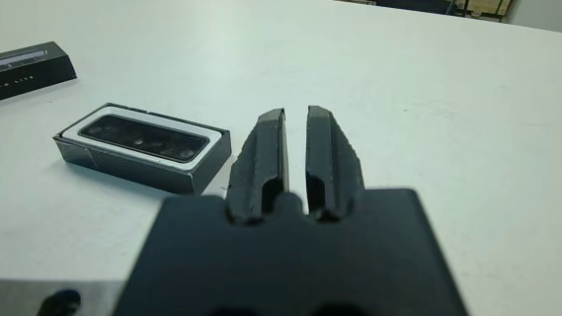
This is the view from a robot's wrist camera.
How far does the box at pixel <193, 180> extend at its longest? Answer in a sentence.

At its longest, the box at pixel <193, 180> measures roughly 10.8 centimeters.

